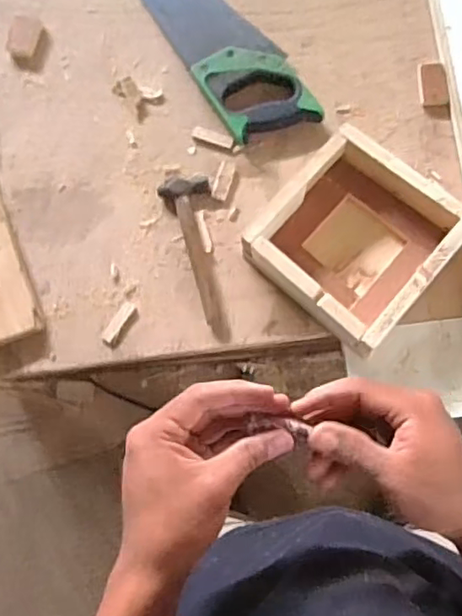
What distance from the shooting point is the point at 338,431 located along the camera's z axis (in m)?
0.368

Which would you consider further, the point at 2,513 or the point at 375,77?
the point at 2,513

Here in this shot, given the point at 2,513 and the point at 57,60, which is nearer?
the point at 57,60

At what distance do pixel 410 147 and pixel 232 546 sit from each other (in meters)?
0.529

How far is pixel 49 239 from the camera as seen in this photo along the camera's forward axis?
757 millimetres

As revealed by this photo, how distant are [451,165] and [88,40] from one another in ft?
1.620

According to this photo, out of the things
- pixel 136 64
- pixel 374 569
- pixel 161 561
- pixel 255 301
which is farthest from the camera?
pixel 136 64

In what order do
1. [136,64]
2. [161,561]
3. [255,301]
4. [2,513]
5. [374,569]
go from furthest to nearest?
[2,513], [136,64], [255,301], [374,569], [161,561]

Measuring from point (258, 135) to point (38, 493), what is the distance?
1.065 meters

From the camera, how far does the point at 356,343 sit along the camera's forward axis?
654 millimetres

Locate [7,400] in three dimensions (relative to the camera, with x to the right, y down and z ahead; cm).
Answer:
(-51.8, 22.0, 144.3)

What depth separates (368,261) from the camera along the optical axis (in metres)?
0.718

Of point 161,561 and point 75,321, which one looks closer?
point 161,561

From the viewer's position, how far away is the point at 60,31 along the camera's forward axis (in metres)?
0.814

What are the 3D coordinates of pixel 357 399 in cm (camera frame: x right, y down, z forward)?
(8.6, 6.3, 39.4)

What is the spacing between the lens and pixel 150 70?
2.610 ft

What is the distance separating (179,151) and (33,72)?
0.215 metres

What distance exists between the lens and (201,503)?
1.183 feet

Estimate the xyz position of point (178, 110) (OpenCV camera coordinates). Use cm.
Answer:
(-6.4, -24.8, 77.9)

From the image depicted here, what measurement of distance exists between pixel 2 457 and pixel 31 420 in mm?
107

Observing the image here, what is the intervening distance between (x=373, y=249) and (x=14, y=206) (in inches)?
17.43

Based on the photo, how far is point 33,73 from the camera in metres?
0.804

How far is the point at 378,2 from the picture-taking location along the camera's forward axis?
0.809 meters
